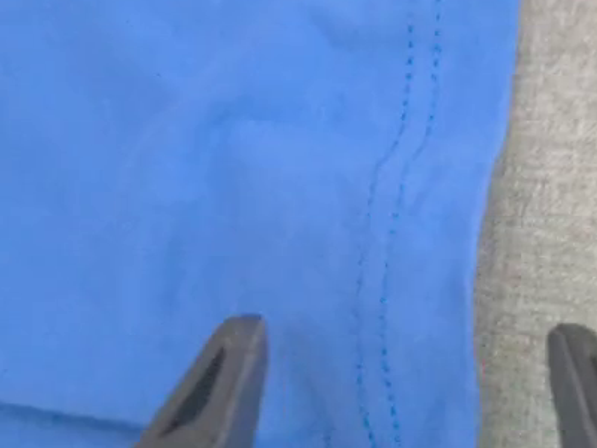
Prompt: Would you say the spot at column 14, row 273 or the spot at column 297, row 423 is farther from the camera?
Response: the spot at column 14, row 273

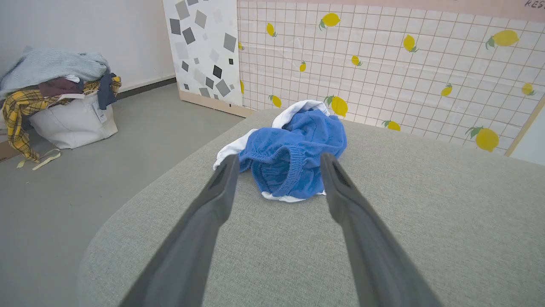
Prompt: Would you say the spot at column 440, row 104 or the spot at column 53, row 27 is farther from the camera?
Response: the spot at column 53, row 27

